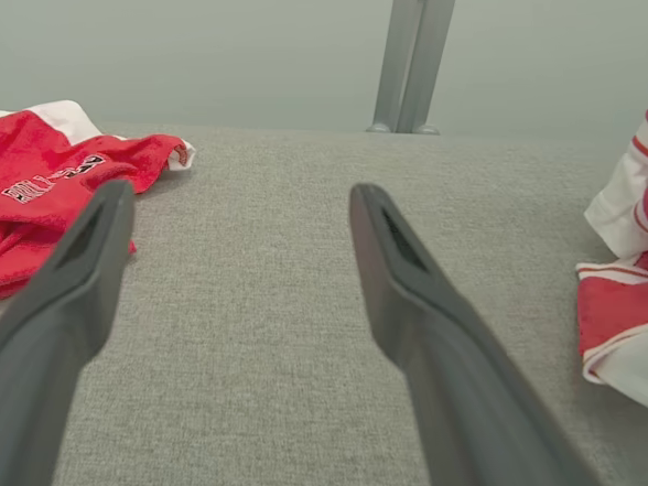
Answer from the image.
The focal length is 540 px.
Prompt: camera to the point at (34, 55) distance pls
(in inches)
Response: 25.3 inches

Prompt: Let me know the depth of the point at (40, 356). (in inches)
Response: 2.6 inches

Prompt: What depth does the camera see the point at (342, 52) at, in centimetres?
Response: 70.0 centimetres

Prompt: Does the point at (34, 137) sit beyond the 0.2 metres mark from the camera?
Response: Yes

